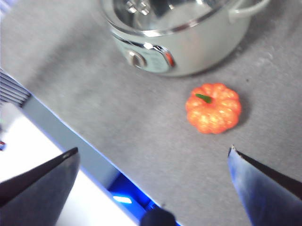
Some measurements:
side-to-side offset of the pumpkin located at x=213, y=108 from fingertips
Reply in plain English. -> It comes to 8.7 centimeters right.
